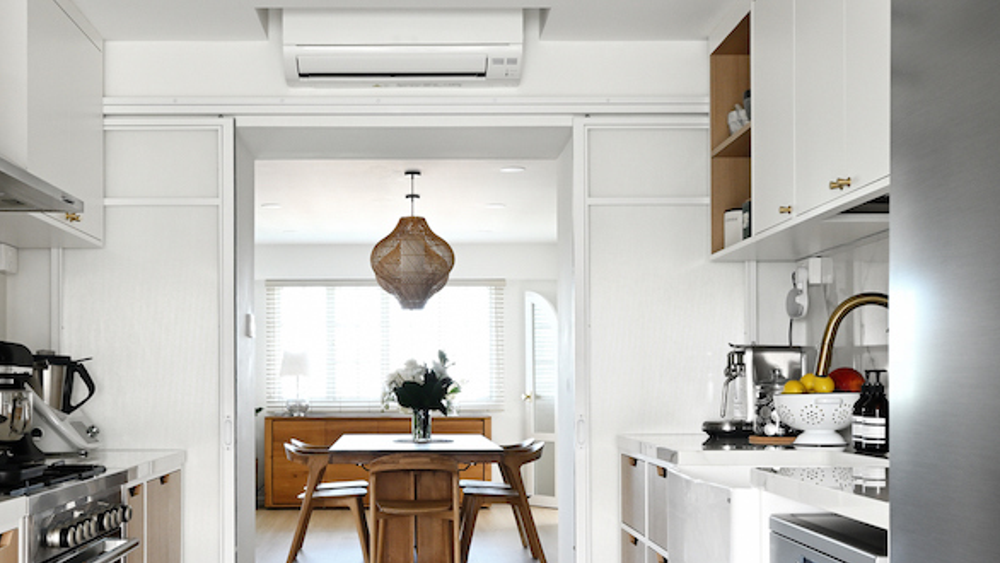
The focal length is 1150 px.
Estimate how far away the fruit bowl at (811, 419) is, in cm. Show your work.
Edge pixels: (773, 398), (858, 397)
Real size ≈ 22.3 cm
Size in pixels = √((858 − 773)² + (398 − 397)²) = 85 px
Depth = focal length × real size ÷ size in pixels = 1150 × 22.3 ÷ 85 = 301.7 cm
